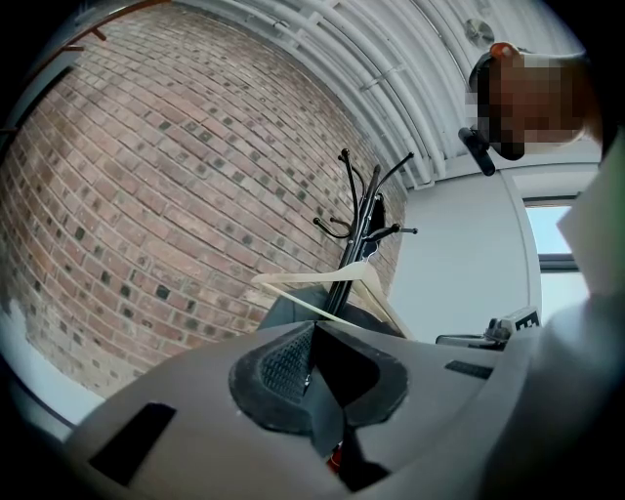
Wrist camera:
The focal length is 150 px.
Which is nearer to us in this shot, the rack near (363, 211) or the point at (405, 135)?
rack near (363, 211)
What depth would a depth sensor at the camera report for the point at (259, 195) in millimeters?
533
Need to know the nearer one: the point at (414, 201) or the point at (205, 190).
point at (205, 190)
Can you tell how far the point at (277, 152) is from the camera in millimeters?
574
hey which is further back, the point at (434, 233) or the point at (364, 212)
point at (434, 233)
In three-dimensional space, how far apart are the point at (414, 201) and the rack near (363, 211) in millimeters?
1428
